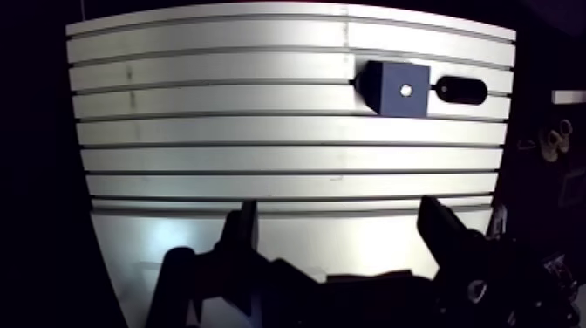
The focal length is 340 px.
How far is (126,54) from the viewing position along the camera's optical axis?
1.566ft

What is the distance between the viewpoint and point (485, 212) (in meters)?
0.578

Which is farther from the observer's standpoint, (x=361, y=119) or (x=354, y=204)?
(x=354, y=204)

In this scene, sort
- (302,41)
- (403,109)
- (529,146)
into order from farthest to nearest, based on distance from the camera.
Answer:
1. (529,146)
2. (302,41)
3. (403,109)

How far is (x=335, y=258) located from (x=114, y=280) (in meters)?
0.460

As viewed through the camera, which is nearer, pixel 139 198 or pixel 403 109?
pixel 403 109

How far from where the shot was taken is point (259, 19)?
46.9 cm

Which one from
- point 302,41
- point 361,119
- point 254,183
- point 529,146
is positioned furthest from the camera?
point 529,146

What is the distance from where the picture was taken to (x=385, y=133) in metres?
0.531

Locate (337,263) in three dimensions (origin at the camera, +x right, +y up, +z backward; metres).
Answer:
(0.109, -0.183, -0.610)

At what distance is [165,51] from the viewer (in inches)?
19.01

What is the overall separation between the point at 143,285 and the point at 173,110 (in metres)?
0.371

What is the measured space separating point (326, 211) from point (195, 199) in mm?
229

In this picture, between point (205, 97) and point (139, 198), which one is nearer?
point (205, 97)

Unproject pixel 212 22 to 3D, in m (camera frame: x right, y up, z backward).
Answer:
(-0.103, 0.219, -0.465)

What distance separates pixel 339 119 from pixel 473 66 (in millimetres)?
259

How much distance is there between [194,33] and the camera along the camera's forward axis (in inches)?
18.51

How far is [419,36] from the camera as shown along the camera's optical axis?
473 millimetres

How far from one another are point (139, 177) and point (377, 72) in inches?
16.82

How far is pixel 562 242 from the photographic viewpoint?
182.5 cm

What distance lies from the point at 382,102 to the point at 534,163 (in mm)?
1817

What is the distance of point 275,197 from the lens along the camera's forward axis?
569mm

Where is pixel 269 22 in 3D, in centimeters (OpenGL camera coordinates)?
(-1.6, 21.7, -46.7)
